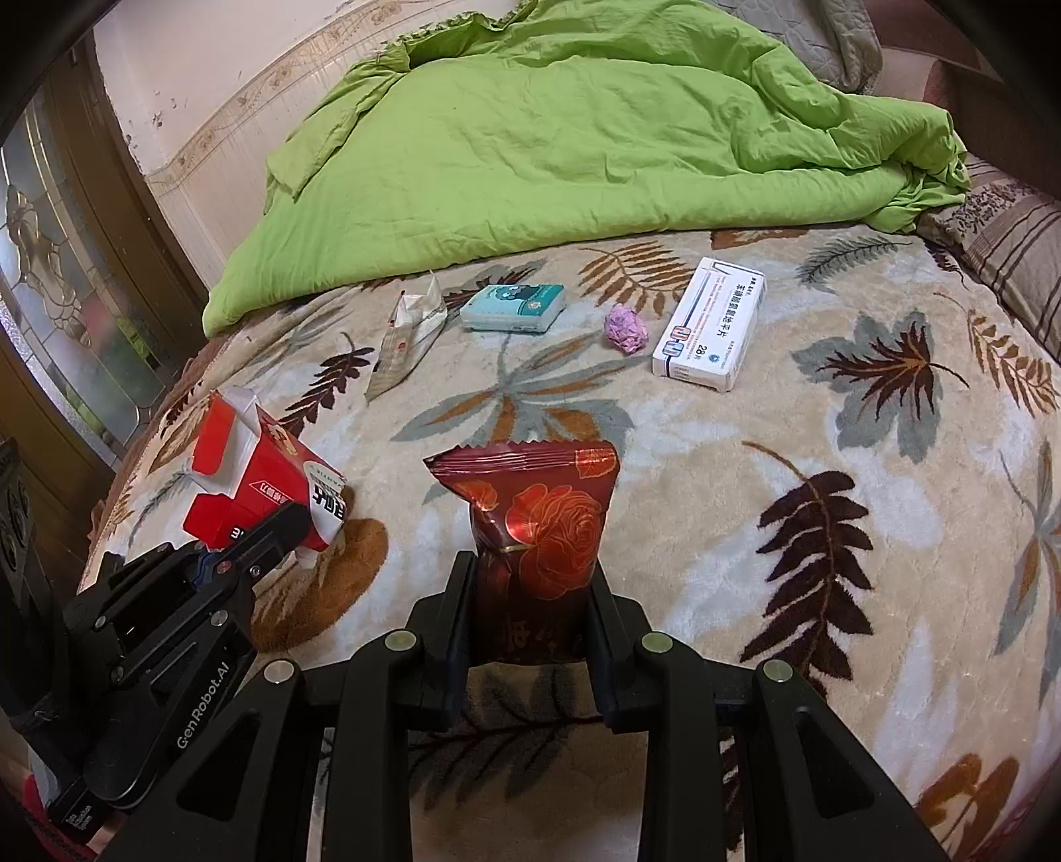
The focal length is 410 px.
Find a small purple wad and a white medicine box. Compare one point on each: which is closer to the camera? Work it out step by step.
Small purple wad: pixel (624, 335), depth ≈ 25.5 cm
White medicine box: pixel (709, 325), depth ≈ 23.1 cm
Depths: 23.1 < 25.5
Closer: white medicine box
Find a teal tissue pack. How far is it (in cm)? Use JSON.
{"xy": [514, 309], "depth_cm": 29.9}
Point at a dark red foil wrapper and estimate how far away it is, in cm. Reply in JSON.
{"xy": [537, 524], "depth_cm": 9.1}
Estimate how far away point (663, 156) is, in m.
0.38
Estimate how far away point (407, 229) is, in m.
0.44
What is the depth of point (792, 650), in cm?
11.7
